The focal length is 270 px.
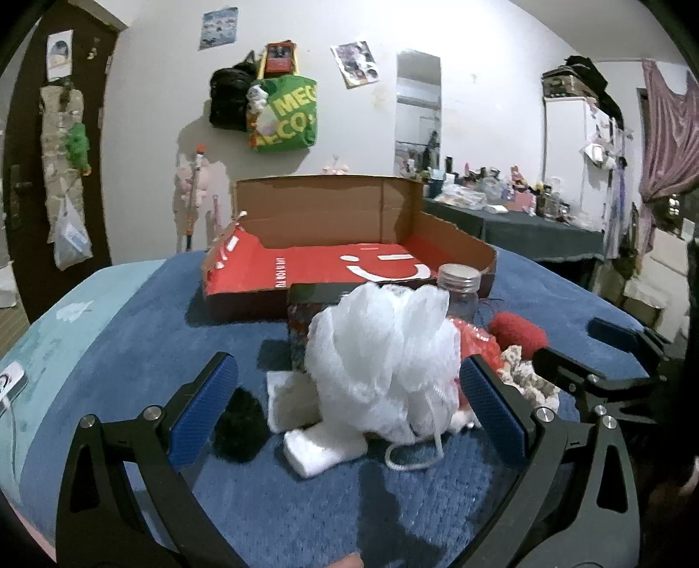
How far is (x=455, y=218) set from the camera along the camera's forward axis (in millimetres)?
1045

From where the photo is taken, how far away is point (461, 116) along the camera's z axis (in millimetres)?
1339

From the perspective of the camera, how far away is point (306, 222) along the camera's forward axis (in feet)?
1.63

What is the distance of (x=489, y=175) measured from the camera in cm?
137.2

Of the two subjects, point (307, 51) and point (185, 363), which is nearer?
point (185, 363)

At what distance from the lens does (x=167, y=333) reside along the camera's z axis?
23.6cm

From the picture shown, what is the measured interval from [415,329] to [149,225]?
5.239 ft

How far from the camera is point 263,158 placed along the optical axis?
122.8cm

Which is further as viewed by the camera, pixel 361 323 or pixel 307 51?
pixel 307 51

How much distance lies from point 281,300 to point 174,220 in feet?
4.41

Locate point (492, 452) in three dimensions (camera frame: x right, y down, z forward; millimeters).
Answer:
(94, 113, 129)

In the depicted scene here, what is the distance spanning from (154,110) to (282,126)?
0.78 m

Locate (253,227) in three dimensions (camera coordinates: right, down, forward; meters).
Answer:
(-0.175, -0.096, 0.476)

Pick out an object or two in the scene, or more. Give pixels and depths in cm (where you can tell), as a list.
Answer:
- white mesh bath pouf (385, 349)
- dark patterned box (302, 315): 18.6 cm
- folded white cloth (323, 445): 12.9 cm
- black fuzzy scrunchie (238, 430): 12.5 cm

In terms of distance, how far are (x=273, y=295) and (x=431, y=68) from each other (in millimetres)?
1668

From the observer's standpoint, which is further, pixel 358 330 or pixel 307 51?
pixel 307 51

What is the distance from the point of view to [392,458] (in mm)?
135

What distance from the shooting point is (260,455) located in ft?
0.43
